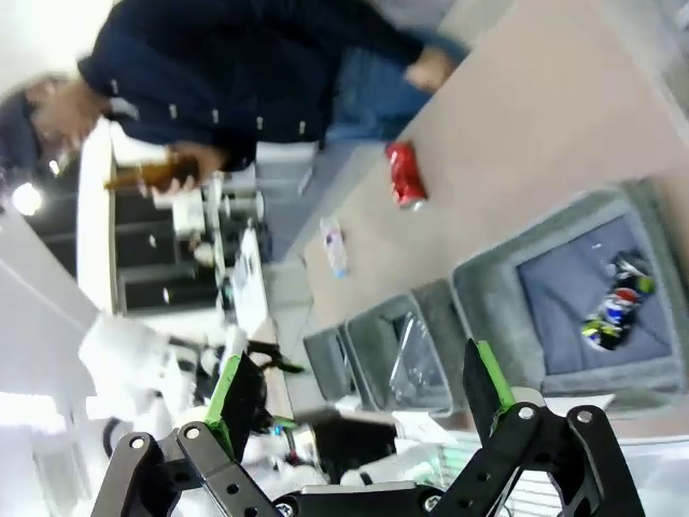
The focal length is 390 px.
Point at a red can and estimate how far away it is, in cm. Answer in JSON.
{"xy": [405, 173], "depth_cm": 70.6}
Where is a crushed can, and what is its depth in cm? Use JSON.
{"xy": [610, 305], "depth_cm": 37.6}
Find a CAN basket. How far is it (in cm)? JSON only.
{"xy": [481, 303], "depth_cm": 52.3}
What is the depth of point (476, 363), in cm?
12.7
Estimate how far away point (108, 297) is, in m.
4.858
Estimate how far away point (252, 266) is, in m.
2.418
